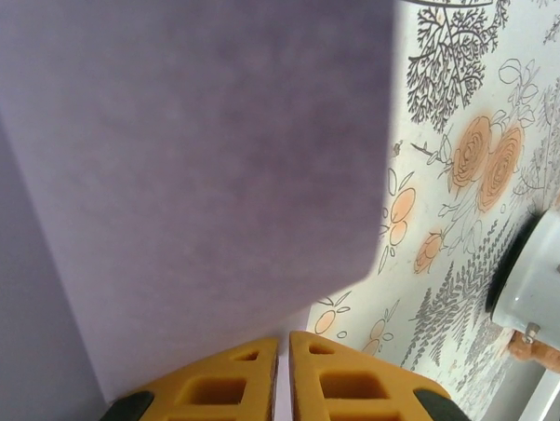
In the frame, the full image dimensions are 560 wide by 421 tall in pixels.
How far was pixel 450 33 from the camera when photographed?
94 millimetres

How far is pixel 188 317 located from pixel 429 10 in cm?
8.6

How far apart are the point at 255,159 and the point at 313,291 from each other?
44mm

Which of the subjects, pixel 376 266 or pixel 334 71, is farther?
pixel 376 266

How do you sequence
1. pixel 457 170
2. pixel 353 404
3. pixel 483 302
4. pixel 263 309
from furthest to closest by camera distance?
pixel 483 302
pixel 457 170
pixel 263 309
pixel 353 404

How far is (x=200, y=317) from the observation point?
0.235ft

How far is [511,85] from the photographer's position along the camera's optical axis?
135 mm

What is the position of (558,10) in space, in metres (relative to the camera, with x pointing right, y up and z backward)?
(0.103, 0.074, -0.138)

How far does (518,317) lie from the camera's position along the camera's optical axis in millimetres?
229

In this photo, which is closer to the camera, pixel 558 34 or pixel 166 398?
pixel 166 398

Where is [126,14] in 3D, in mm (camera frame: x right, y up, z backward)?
(-19, 24, -44)

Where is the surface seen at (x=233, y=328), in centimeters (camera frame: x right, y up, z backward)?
(-1.0, -2.6, -7.9)

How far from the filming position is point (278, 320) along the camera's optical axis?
0.090m

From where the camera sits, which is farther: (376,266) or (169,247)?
(376,266)

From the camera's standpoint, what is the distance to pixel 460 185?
0.137m

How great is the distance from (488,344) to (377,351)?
24.3cm

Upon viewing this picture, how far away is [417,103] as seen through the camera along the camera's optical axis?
0.097m

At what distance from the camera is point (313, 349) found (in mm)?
81

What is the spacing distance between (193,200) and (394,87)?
5.6 cm

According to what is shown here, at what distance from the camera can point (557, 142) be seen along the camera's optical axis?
21.5 centimetres

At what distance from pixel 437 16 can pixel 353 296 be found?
0.078 m

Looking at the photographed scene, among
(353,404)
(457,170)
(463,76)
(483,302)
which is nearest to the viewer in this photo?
(353,404)
